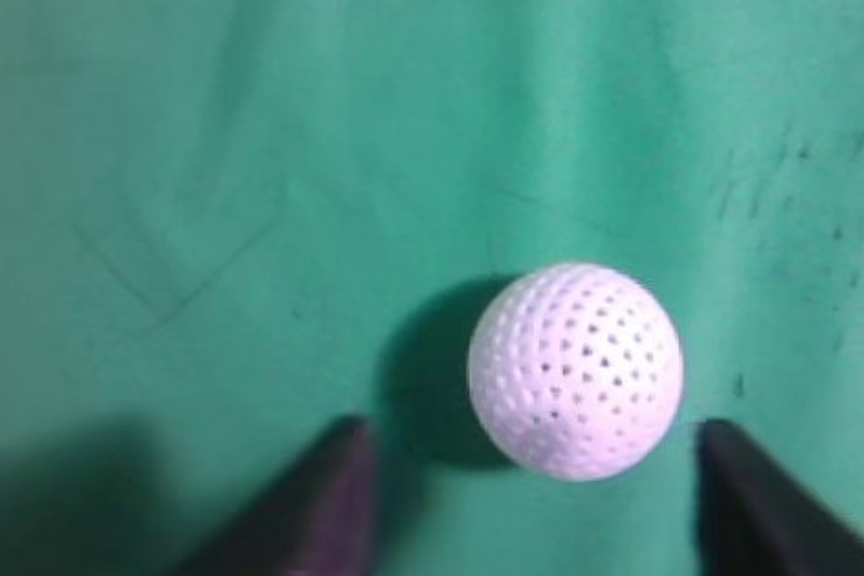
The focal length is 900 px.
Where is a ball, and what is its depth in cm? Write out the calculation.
Position in the image: (576, 371)
Edge pixels: (575, 263), (575, 481)
Size in the image = 481 - 263 = 218 px
True size ≈ 4.0 cm
Distance from the camera = focal length × true size / size in the image = 900 × 4.0 / 218 = 16.5 cm
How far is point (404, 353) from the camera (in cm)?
19.6
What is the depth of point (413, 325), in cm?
19.5
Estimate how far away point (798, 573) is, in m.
0.10
